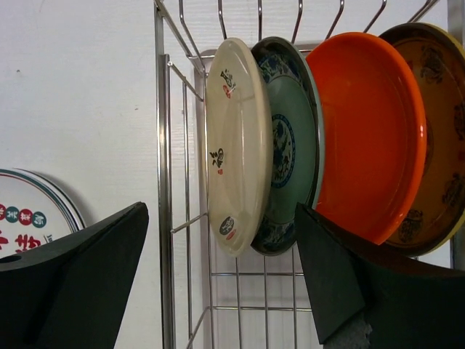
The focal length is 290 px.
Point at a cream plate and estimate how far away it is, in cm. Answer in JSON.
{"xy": [240, 130], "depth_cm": 20.1}
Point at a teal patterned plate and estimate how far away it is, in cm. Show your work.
Position in the image: (293, 94)
Edges: (288, 41), (288, 249)
Span in the image = 249 - 41 = 208 px
Real span ≈ 12.1 cm
Depth = focal length · real span / span in the image = 290 · 12.1 / 208 = 16.9 cm
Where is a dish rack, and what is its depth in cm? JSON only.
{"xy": [269, 269], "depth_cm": 29.6}
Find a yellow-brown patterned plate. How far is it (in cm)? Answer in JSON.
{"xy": [434, 56], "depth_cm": 15.3}
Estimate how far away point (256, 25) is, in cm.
30.6
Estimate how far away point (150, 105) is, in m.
0.317
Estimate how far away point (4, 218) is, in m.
0.316
